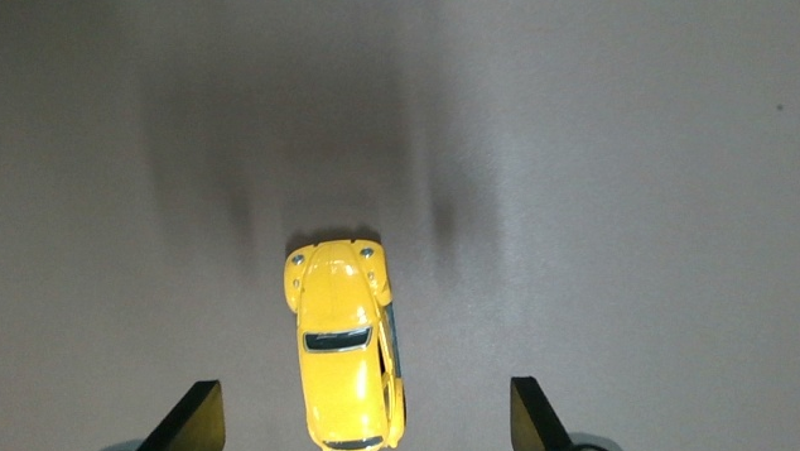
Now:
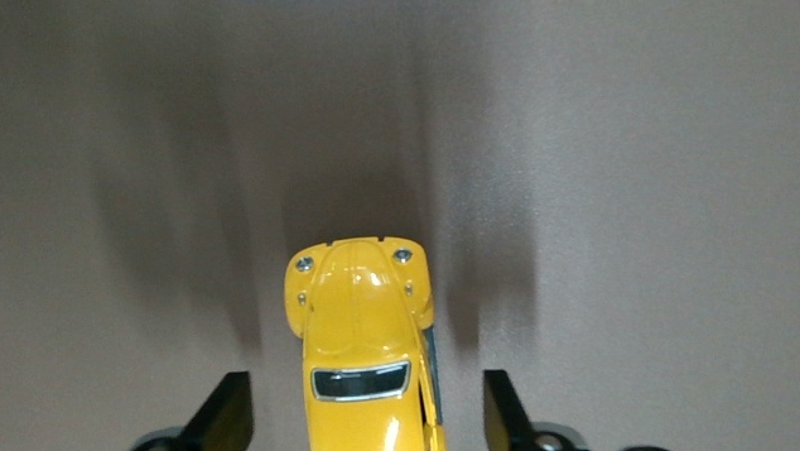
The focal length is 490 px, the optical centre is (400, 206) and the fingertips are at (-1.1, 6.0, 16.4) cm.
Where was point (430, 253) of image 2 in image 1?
[392, 237]
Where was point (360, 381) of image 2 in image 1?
[337, 339]
